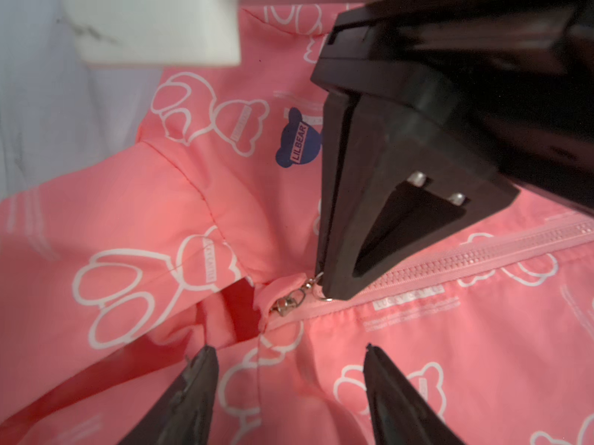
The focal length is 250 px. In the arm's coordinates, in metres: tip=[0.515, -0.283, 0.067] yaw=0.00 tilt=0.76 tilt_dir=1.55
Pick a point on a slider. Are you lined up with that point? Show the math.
Slider: pixel (283, 305)
Spot straight below the gripper: (297, 346)
Gap right in the image ~ -0.007 m
Gap up in the image ~ 0.018 m
Image right, in the arm's axes = (cos(yaw), sin(yaw)) = (cos(0.00), sin(0.00)) = (1.000, 0.000)
Image up, in the arm's axes = (-sin(yaw), cos(yaw)) = (0.000, 1.000)
Move = gap right * image right + gap up * image up = -0.007 * (1.000, 0.000) + 0.018 * (0.000, 1.000) = (-0.007, 0.018) m
Target = tip + move = (0.515, -0.283) + (-0.007, 0.018) = (0.508, -0.265) m
Length of the move = sqrt((-0.007)**2 + 0.018**2) = 0.019 m
Lined up (within 0.02 m)? 0.019 < 0.02, so yes
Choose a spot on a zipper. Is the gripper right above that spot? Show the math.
Zipper: pixel (484, 250)
Spot straight below the gripper: (297, 346)
Gap right in the image ~ 0.108 m
Gap up in the image ~ 0.045 m
Image right, in the arm's axes = (cos(yaw), sin(yaw)) = (cos(0.00), sin(0.00)) = (1.000, 0.000)
Image up, in the arm's axes = (-sin(yaw), cos(yaw)) = (0.000, 1.000)
Move = gap right * image right + gap up * image up = 0.108 * (1.000, 0.000) + 0.045 * (0.000, 1.000) = (0.108, 0.045) m
Target = tip + move = (0.515, -0.283) + (0.108, 0.045) = (0.623, -0.238) m
Length of the move = sqrt(0.108**2 + 0.045**2) = 0.117 m
Lined up (within 0.02 m)? 0.117 >= 0.02, so no
